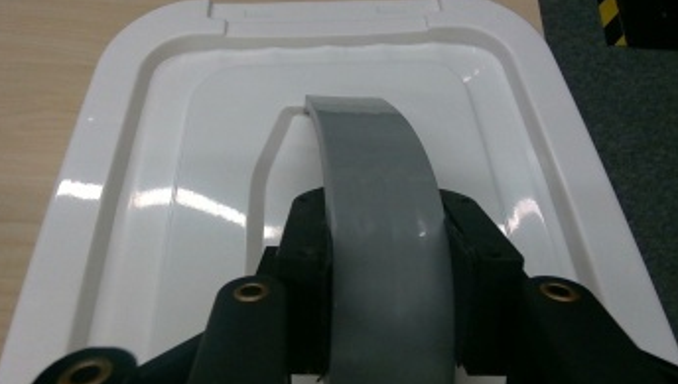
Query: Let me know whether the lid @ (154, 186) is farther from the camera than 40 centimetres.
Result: no
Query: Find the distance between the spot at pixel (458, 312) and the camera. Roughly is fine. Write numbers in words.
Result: eight centimetres
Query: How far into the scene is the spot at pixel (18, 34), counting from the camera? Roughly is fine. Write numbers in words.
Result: thirty centimetres
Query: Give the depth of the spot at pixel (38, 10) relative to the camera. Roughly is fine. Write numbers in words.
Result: thirty-one centimetres
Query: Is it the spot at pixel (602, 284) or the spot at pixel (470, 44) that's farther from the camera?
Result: the spot at pixel (470, 44)
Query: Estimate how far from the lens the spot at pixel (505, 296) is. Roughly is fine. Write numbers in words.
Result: seven centimetres
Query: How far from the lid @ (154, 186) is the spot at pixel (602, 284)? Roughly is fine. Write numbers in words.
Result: eighteen centimetres
